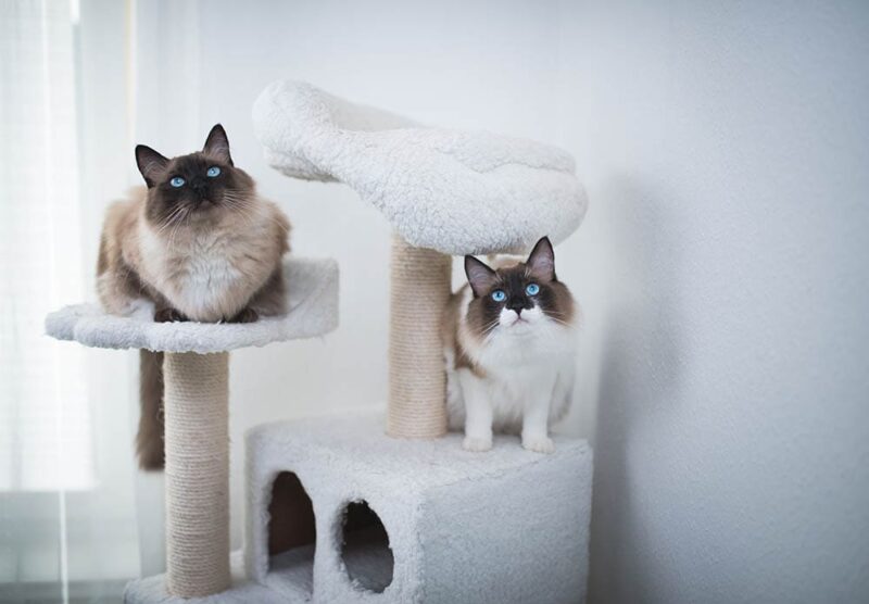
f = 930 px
A straight line from the brown cat at x=188, y=258 to the beige rope wrapping at x=198, y=472 would be 0.3 m long.
In camera coordinates, the beige rope wrapping at x=198, y=472 has a depth of 1.2 m.
By my estimate, the brown cat at x=188, y=258 is 1.1 m from the camera.
